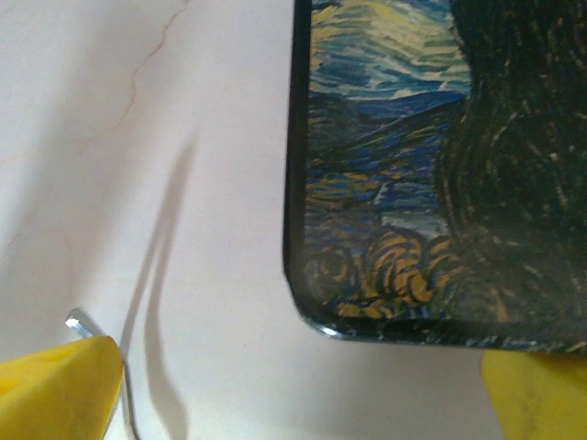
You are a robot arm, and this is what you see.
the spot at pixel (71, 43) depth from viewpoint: 24 cm
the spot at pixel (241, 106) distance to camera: 19 cm
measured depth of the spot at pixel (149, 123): 21 cm
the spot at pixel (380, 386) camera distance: 14 cm
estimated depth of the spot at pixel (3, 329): 19 cm
